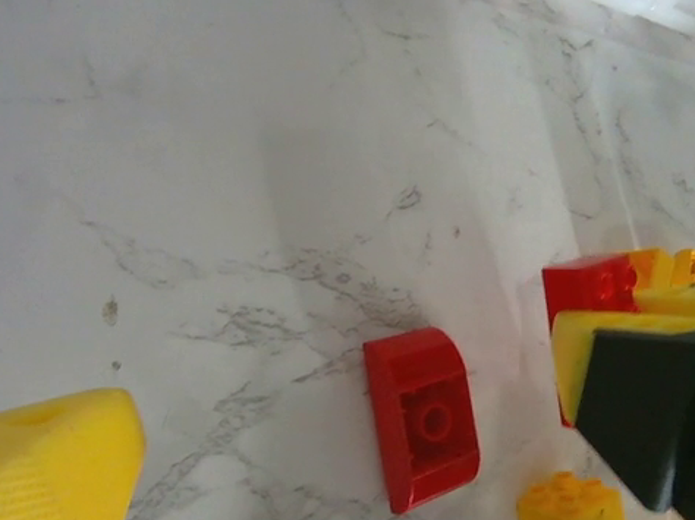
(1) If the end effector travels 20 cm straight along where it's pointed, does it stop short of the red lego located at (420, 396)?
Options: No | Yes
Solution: No
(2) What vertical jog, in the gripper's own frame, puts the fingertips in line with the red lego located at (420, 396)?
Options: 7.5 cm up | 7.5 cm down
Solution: 7.5 cm down
